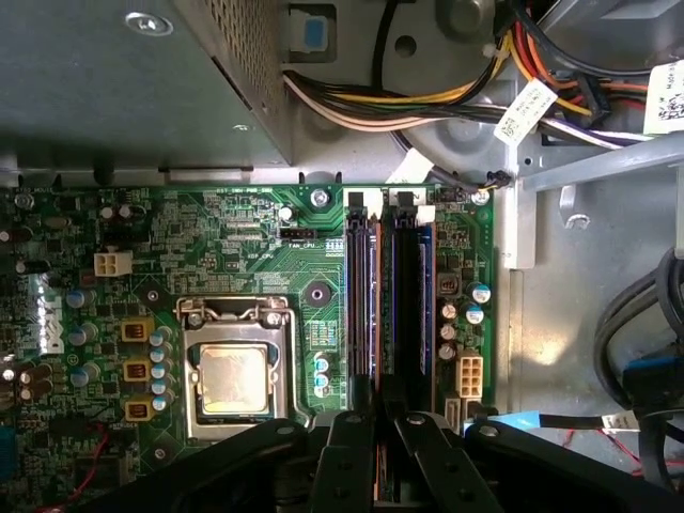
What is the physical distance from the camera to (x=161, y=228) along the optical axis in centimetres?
19.0

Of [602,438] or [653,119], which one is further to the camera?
[602,438]

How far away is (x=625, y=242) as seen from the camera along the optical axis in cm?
21.0

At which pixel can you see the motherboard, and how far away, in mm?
(247, 246), 191 mm

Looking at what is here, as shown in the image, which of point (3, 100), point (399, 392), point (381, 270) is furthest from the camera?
point (381, 270)

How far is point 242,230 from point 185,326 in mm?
50

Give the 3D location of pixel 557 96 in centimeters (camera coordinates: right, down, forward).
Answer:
(8.2, -6.3, 16.0)

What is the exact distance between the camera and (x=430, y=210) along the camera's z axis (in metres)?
0.17

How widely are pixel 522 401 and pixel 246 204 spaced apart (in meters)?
0.17

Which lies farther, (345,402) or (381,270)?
(345,402)

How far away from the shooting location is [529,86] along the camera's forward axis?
0.519 ft

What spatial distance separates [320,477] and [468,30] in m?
0.20

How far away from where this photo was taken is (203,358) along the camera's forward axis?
18.9 centimetres

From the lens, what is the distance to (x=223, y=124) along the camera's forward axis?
0.12 metres

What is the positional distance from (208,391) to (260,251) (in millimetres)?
67

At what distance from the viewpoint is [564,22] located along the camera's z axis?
0.14m

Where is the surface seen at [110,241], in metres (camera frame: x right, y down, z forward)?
(-0.105, -0.009, 0.189)

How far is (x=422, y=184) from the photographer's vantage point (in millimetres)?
190
